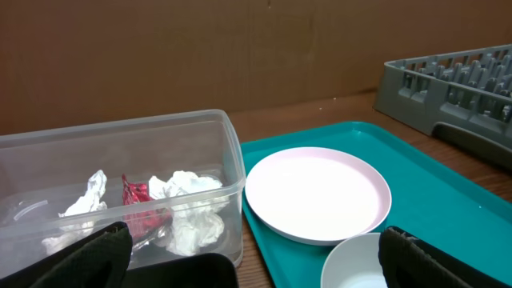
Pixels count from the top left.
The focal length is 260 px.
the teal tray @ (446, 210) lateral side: right
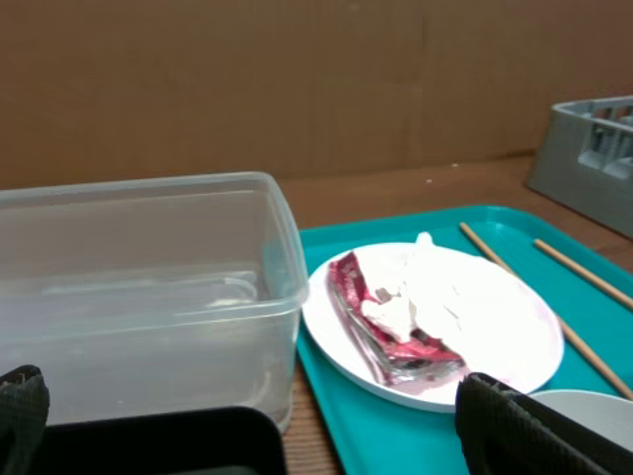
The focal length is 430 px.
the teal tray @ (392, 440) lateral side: right
